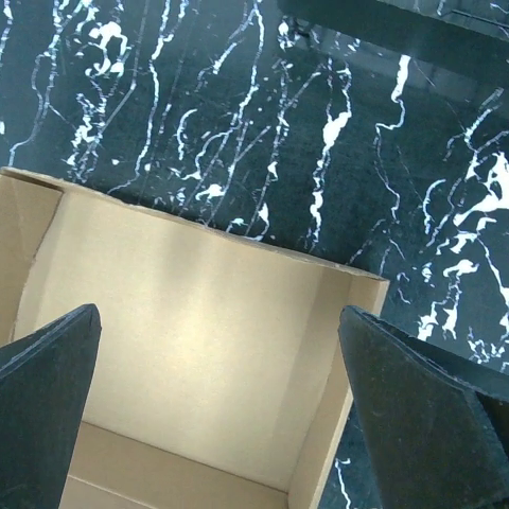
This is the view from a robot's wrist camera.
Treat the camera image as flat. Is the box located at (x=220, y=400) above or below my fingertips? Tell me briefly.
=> The box located at (x=220, y=400) appears below the fingertips in the camera image.
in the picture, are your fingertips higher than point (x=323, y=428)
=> Yes.
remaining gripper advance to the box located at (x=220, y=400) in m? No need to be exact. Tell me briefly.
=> 0.04 m along the approach axis.
